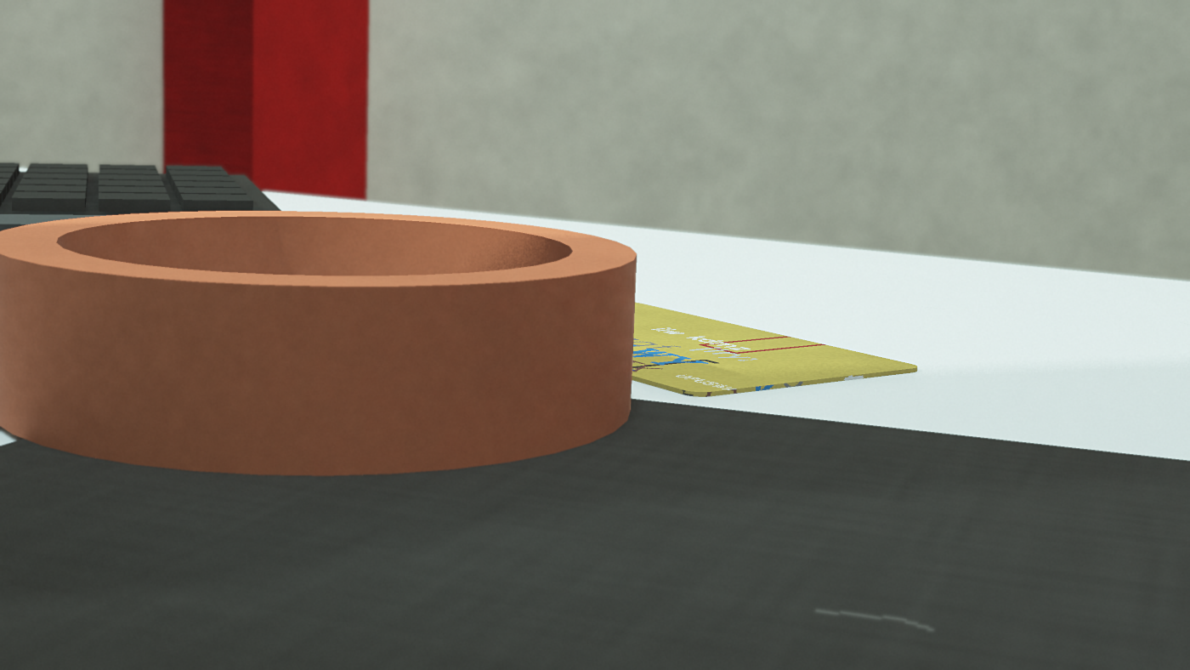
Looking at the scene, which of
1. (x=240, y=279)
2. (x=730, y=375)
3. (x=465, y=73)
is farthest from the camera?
(x=465, y=73)

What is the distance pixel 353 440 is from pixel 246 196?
0.209 m

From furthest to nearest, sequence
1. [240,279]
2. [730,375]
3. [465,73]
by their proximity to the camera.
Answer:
[465,73] → [730,375] → [240,279]

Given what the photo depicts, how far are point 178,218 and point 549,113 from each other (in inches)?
80.62

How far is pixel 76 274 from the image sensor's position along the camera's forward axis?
0.214 meters

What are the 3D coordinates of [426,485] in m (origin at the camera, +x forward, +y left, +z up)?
(0.210, 0.021, -0.019)

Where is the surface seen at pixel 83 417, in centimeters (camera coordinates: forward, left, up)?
(21.7, 6.6, -1.1)

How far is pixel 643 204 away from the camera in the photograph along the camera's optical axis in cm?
234.2

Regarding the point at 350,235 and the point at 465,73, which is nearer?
the point at 350,235

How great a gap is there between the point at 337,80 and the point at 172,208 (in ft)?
6.106

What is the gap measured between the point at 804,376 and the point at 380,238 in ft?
0.253

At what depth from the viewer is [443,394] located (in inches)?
8.49

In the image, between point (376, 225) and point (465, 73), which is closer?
point (376, 225)

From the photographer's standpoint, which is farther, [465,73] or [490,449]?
[465,73]

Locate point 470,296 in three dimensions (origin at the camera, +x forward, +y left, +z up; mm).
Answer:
(215, 16, 5)

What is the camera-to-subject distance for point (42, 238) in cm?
24.6

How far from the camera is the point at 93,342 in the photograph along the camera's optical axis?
21.4 cm

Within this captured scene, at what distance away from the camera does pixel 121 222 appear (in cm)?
27.1

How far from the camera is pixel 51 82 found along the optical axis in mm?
2241

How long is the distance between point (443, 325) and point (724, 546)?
49 mm

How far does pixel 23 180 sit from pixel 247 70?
1.708 meters

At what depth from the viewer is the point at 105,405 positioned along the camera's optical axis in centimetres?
21.5

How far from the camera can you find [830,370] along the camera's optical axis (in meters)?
0.298
